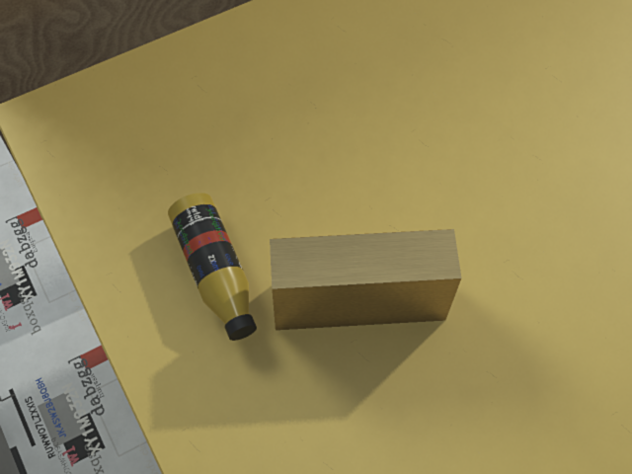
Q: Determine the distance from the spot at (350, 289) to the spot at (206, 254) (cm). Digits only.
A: 16
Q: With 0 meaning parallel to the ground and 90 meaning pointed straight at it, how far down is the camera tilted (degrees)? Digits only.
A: 63
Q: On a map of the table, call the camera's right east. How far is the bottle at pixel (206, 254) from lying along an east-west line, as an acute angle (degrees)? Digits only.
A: 67
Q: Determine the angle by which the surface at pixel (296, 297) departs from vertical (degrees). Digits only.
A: 0
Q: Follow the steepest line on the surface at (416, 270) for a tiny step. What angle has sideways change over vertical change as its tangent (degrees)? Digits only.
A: 90
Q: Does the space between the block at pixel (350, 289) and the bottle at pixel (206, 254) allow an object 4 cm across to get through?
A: no
